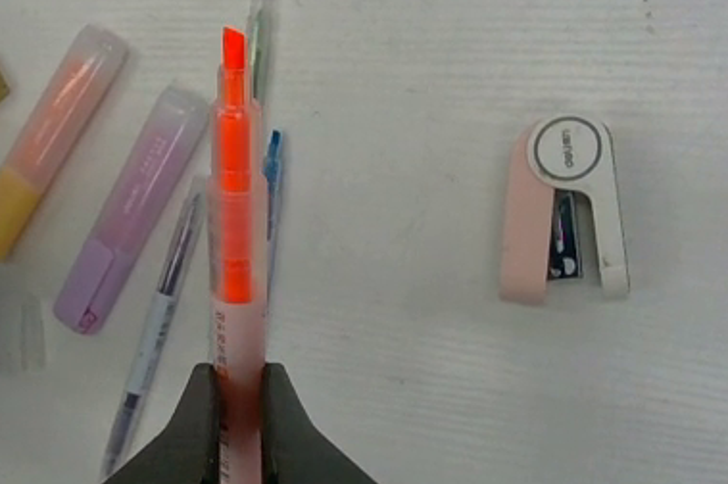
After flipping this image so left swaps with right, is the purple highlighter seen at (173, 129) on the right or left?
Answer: right
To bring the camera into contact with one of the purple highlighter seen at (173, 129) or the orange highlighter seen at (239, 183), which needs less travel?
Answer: the orange highlighter
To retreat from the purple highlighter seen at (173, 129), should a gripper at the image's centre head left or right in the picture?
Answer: right
